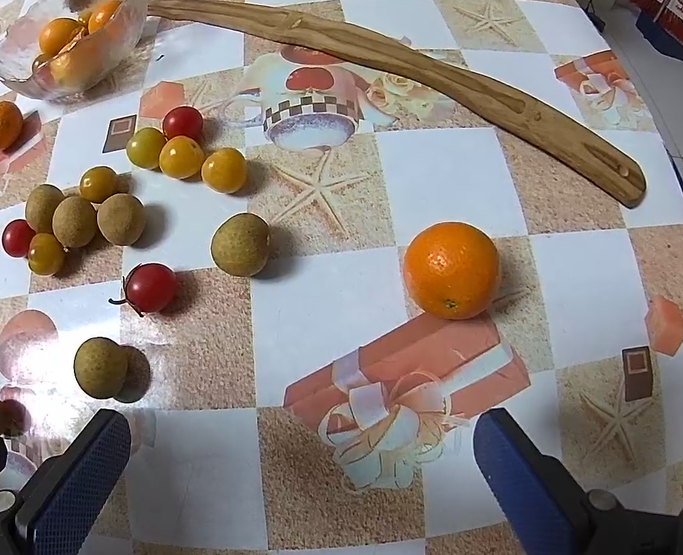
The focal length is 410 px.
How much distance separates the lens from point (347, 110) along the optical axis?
20.4 cm

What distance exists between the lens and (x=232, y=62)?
0.218 metres

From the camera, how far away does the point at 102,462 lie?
0.082m

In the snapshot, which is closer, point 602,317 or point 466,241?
point 466,241

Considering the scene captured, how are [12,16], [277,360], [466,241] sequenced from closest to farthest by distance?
[466,241] < [277,360] < [12,16]

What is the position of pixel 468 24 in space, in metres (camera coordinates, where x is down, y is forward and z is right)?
(-0.168, 0.226, 0.089)

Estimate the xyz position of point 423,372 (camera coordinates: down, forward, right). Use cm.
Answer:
(3.9, 16.3, 3.4)

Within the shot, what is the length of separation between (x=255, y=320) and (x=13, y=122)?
0.742 ft

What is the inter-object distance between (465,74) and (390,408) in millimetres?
177

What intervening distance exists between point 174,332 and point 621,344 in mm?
211

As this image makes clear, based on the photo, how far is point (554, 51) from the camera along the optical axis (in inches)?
8.58

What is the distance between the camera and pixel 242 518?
0.145 m

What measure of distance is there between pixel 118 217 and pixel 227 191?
0.053m

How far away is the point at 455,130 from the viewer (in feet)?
0.653

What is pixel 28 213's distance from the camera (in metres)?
0.169

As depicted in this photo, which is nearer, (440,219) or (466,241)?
(466,241)

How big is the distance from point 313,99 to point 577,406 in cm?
20.1

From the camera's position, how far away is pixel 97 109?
213 mm

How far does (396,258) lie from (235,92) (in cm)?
13.1

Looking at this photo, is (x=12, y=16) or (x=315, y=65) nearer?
(x=315, y=65)

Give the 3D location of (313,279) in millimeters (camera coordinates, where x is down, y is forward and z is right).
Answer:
(1, 177, -12)

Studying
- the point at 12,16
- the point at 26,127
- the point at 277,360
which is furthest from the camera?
the point at 12,16

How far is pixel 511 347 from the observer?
165 millimetres
